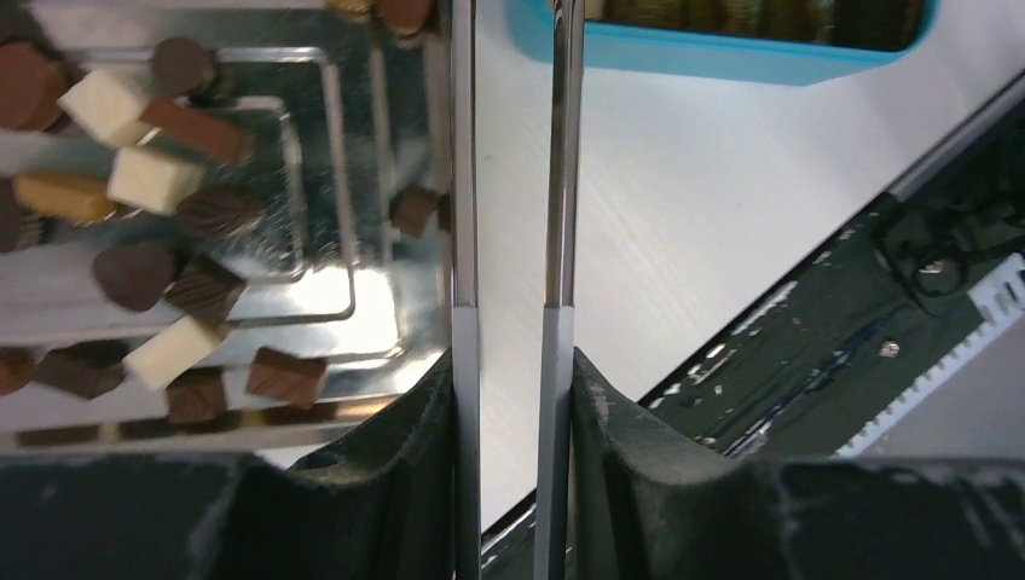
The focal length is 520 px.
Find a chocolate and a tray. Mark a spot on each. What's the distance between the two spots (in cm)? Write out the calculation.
Chocolate: at (287, 377), depth ≈ 25.7 cm
Tray: at (343, 299), depth ≈ 27.0 cm
Gap across the image ≈ 4.6 cm
Depth gap = 27.0 − 25.7 = 1.3 cm
Total distance = √(gap across the image² + depth gap²) = √(4.6² + 1.3²) = 4.8 cm
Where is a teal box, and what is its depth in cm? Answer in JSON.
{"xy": [620, 47], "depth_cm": 22.7}
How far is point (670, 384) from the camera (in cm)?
30.9
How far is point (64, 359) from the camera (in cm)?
23.3
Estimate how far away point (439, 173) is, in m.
0.264
